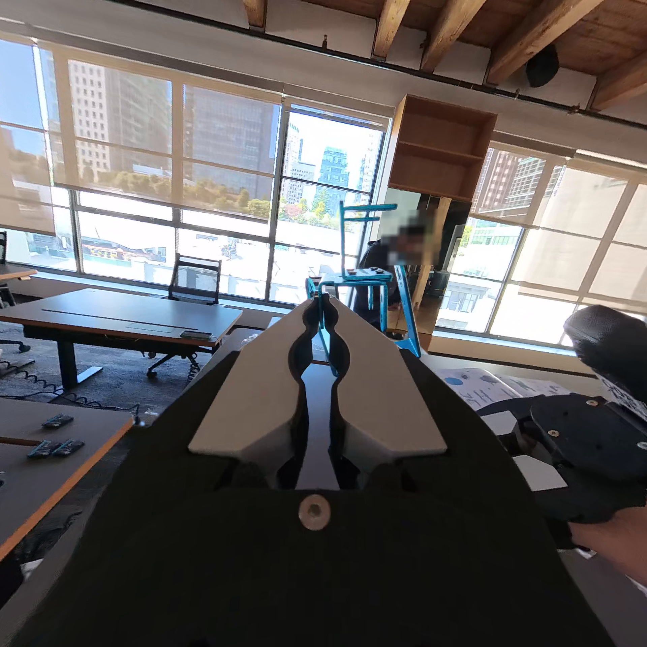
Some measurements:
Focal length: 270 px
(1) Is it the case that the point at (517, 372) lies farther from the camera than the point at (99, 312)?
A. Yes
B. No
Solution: B
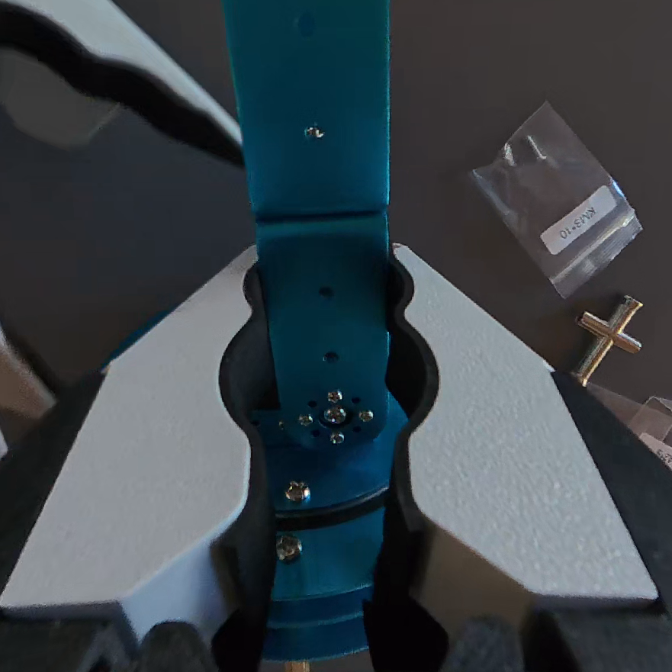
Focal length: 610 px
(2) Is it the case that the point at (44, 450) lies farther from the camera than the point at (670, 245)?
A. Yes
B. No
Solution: B
